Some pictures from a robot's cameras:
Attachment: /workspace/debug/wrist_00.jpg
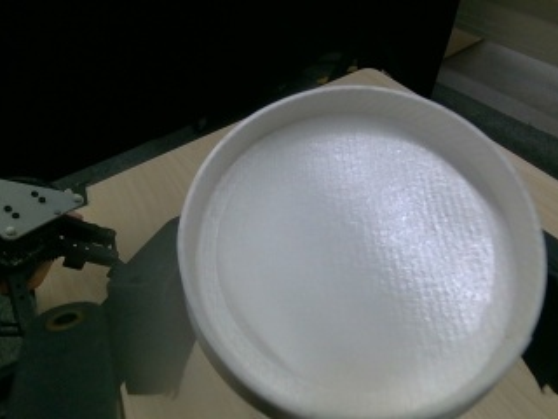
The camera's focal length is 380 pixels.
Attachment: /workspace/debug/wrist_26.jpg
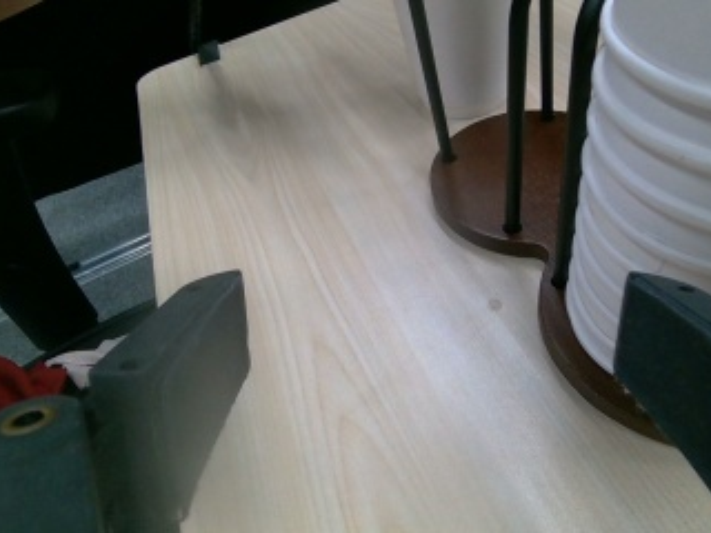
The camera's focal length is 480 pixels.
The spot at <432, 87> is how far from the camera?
Roughly 23.4 cm.

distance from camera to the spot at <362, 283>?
Roughly 24.1 cm.

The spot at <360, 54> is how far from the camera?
Roughly 40.2 cm.

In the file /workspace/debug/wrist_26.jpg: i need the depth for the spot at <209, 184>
Roughly 32.9 cm.

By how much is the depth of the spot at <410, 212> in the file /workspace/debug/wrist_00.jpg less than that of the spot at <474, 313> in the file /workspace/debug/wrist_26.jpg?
13.7 cm.

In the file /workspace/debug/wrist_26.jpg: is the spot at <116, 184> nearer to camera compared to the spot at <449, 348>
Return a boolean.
False

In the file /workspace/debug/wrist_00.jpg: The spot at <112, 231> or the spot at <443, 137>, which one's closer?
The spot at <443, 137>.

